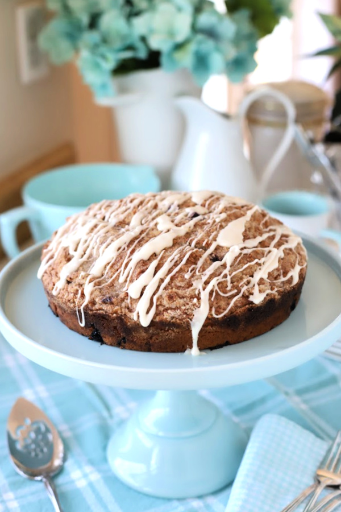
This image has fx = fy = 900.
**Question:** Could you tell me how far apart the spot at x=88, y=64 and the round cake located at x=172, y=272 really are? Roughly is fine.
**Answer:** My estimate is 44 centimeters.

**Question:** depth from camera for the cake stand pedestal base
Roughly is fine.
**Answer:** I'd estimate 85 centimeters.

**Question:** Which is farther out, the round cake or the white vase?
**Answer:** Looks like the white vase.

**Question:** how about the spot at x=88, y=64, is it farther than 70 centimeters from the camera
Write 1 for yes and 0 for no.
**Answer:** 1

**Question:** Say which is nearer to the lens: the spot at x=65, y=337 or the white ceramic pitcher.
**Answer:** The spot at x=65, y=337 is nearer.

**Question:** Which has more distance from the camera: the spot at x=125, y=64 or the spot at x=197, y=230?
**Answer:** It's the spot at x=125, y=64.

